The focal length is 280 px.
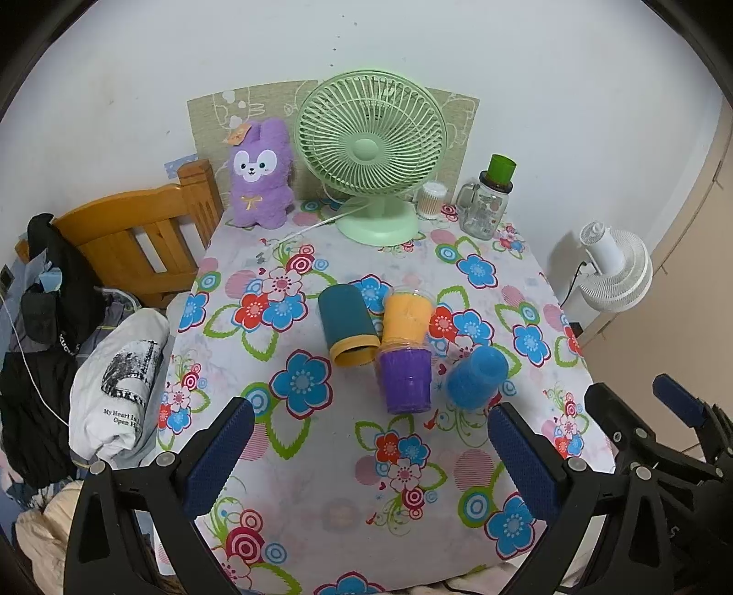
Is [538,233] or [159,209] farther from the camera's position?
[538,233]

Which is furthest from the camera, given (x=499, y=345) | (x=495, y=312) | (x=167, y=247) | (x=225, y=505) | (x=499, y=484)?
(x=167, y=247)

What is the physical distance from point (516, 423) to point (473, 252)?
51.4 centimetres

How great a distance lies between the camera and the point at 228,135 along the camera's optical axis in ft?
1.446

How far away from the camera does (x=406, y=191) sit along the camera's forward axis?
0.416 m

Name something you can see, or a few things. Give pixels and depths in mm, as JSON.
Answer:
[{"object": "green fan", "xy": [371, 150], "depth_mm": 328}, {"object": "purple cup", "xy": [406, 381], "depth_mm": 316}, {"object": "cotton-swab jar", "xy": [432, 200], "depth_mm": 556}, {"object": "orange cup", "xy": [406, 315], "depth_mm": 363}, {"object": "blue cup", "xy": [477, 376], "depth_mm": 299}, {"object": "dark teal cup", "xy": [349, 325], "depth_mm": 356}]

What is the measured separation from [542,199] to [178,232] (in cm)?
100.0

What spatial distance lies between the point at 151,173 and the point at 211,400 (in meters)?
0.562

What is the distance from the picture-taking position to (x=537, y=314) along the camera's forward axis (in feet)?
1.524

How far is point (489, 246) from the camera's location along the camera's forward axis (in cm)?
56.1

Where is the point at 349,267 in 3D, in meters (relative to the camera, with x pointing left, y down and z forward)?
(0.034, -0.091, 0.490)

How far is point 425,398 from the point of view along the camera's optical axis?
1.032ft

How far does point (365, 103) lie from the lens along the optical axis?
27.9 cm

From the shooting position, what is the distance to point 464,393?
0.325 m

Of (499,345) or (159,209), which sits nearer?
(499,345)

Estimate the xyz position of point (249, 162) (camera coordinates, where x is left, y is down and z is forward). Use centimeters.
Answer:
(22.5, -29.6, 44.0)

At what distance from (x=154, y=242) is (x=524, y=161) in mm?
986

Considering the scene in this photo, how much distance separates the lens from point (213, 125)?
413mm
